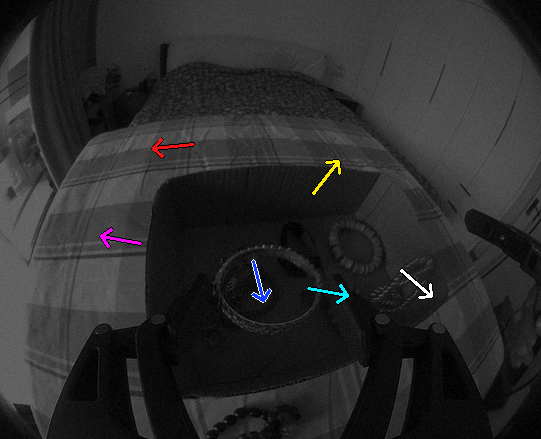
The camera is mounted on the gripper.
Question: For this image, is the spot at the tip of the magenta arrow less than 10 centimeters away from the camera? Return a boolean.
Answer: false

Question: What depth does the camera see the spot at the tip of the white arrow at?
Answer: approximately 18.2 centimeters

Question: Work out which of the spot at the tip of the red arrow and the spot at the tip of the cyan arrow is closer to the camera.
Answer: the spot at the tip of the cyan arrow

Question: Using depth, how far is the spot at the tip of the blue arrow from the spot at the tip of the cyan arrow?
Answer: approximately 14.6 centimeters

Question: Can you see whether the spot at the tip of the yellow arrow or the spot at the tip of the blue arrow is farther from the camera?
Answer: the spot at the tip of the yellow arrow

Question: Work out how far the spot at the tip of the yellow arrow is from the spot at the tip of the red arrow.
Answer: approximately 41.5 centimeters

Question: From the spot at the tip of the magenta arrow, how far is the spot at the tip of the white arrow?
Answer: approximately 44.8 centimeters

